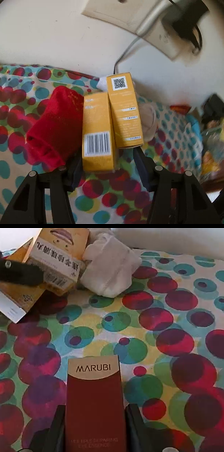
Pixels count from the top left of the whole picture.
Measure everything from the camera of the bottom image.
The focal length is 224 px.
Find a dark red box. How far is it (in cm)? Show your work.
Position in the image: (95, 417)
Edge pixels: (65, 414), (124, 411)
Apparent span = √((124 - 65)² + (414 - 411)²) = 59 px
Real span ≈ 2.7 cm
Depth = focal length · real span / apparent span = 224 · 2.7 / 59 = 10.3 cm
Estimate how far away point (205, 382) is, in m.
0.132
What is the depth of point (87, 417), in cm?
10.0
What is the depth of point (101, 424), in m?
0.098
